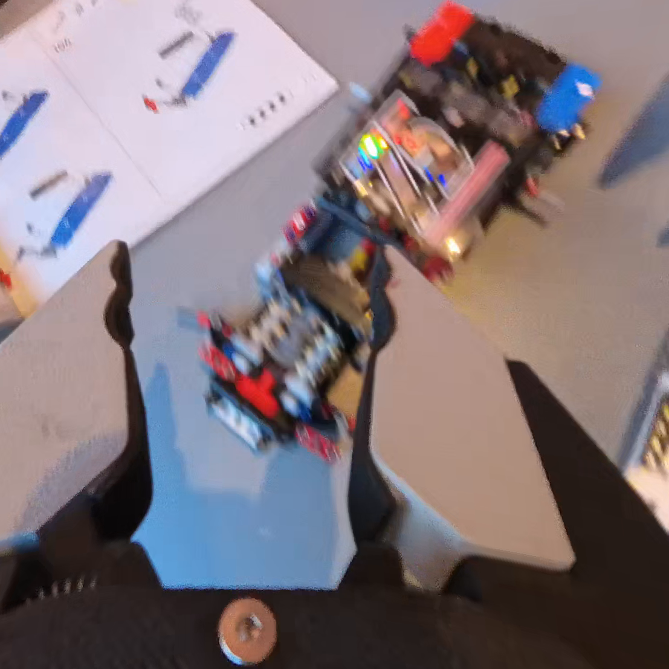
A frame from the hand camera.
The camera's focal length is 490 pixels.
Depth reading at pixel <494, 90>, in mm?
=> 247 mm.
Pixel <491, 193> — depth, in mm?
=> 221 mm.
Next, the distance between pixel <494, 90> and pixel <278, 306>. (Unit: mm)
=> 150 mm.
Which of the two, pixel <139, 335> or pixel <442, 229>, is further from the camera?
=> Pixel <139, 335>.
